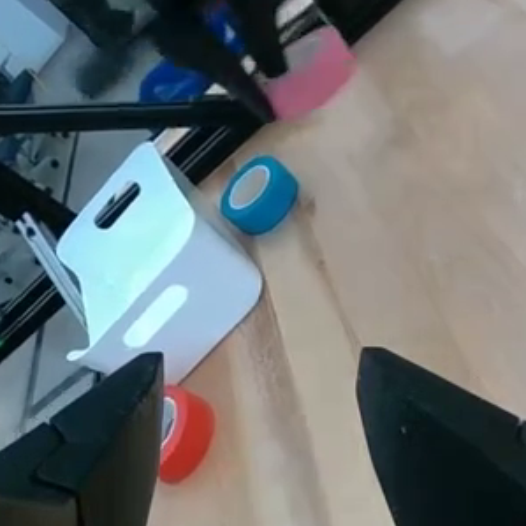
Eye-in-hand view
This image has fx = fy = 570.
Q: Measured against the white bin near (169, 277), does the pink roll sit left or right in the frame?
A: right
Q: Looking from the white bin near (169, 277) in the image, is the pink roll up or down?
A: up
Q: Is the pink roll too big across to fit between gripper fingers set to 4 cm?
A: yes
